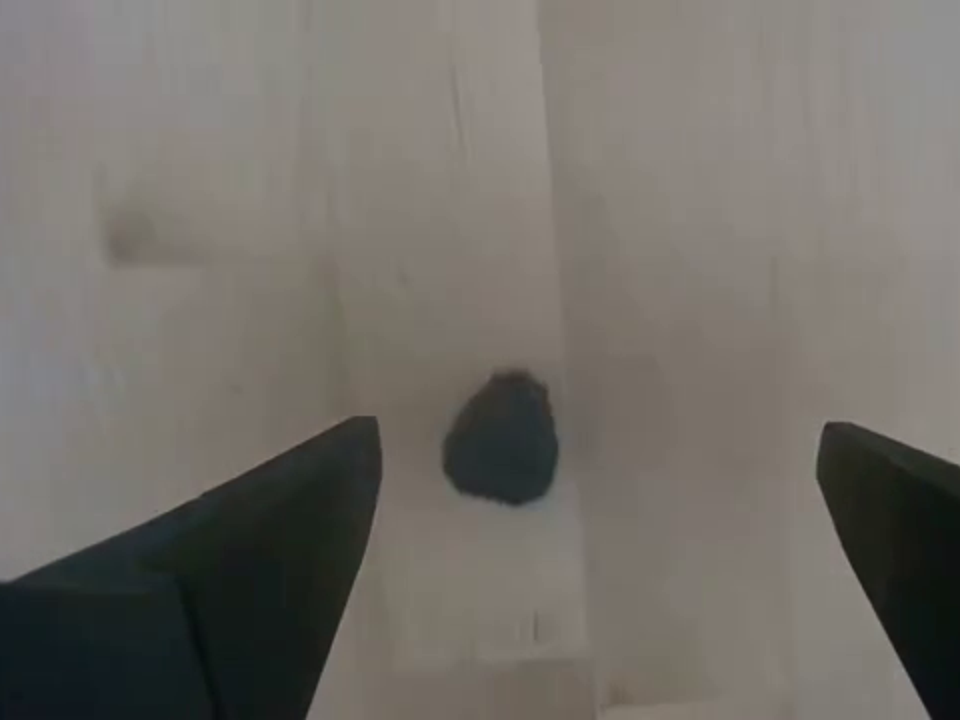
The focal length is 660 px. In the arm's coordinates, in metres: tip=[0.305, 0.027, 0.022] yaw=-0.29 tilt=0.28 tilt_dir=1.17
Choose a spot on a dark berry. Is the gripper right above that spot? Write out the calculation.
Dark berry: pixel (503, 443)
Where the gripper would land: (587, 431)
Error right in the picture ~ -0.019 m
Error up in the picture ~ -0.003 m
Picture right, in the arm's axes = (cos(yaw), sin(yaw)) = (cos(-0.29), sin(-0.29)) = (0.958, -0.286)
Picture up, in the arm's axes = (-sin(yaw), cos(yaw)) = (0.286, 0.958)
Move = error right * picture right + error up * picture up = -0.019 * (0.958, -0.286) + (-0.003) * (0.286, 0.958) = (-0.019, 0.003) m
Target = tip + move = (0.305, 0.027) + (-0.019, 0.003) = (0.286, 0.030) m
Distance to move = sqrt((-0.019)**2 + 0.003**2) = 0.019 m
Lined up (within 0.02 m)? 0.019 < 0.02, so yes
